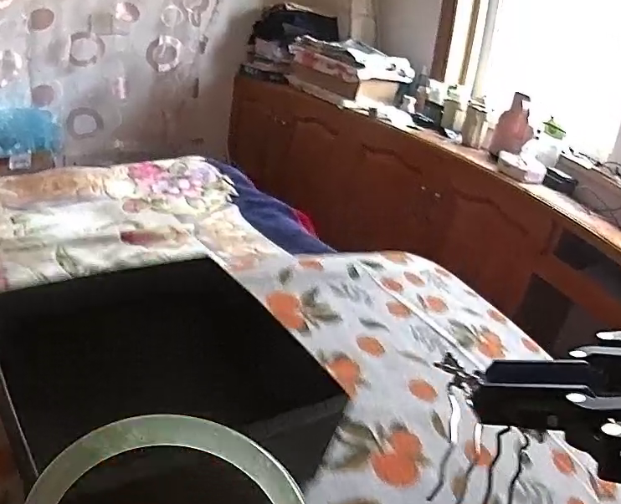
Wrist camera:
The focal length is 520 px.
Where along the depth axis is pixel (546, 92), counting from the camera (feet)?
5.8
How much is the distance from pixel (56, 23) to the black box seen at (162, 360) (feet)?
6.3
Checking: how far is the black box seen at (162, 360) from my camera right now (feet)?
0.9
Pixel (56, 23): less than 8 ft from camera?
Yes
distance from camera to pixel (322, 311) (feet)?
1.2
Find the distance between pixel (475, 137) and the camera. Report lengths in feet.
5.6
